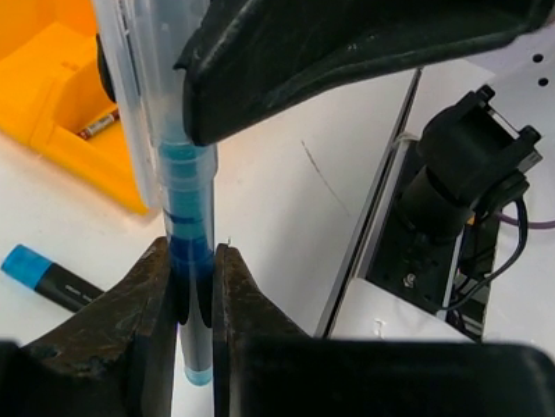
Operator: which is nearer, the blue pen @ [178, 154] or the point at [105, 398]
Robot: the point at [105, 398]
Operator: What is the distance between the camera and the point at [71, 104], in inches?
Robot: 18.0 in
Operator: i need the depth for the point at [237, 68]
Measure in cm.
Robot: 7.4 cm
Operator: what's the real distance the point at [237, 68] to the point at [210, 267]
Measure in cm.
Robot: 5.9 cm
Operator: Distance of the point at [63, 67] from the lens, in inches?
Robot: 17.2 in
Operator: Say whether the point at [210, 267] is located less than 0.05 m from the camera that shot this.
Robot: no
